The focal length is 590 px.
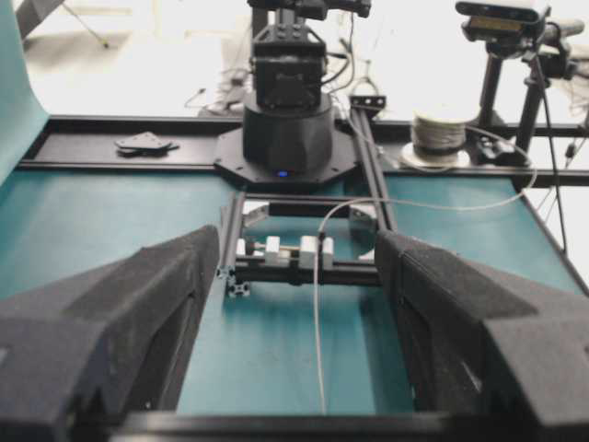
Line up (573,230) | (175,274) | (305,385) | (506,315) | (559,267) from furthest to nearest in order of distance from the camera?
(573,230)
(559,267)
(305,385)
(175,274)
(506,315)

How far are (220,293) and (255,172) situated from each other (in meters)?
0.211

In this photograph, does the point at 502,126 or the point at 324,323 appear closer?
the point at 324,323

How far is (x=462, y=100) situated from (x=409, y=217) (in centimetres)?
22.6

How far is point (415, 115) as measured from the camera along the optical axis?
799 millimetres

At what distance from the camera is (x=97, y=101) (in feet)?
7.609

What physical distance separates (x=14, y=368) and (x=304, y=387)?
418 millimetres

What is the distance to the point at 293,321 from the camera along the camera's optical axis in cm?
55.4

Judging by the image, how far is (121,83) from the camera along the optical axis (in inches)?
98.40

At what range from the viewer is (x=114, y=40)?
3057 mm

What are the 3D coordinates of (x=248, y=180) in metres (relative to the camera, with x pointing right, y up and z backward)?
(-0.046, 0.047, -0.740)

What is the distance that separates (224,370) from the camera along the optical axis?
1.640 ft

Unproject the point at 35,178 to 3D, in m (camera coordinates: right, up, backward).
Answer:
(-0.335, 0.052, -0.786)

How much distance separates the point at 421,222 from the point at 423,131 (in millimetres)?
152

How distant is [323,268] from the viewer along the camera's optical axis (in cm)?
56.3

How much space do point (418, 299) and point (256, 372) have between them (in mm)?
393

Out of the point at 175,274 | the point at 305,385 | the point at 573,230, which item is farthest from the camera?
the point at 573,230

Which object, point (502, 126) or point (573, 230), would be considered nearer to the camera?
point (573, 230)

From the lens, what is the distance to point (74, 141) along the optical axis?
0.872 metres

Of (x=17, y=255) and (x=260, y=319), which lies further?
(x=17, y=255)

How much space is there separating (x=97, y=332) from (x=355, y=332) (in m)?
0.464

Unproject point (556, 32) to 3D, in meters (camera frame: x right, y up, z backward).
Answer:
(0.328, 0.222, -0.700)

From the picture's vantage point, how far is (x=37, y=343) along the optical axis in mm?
91
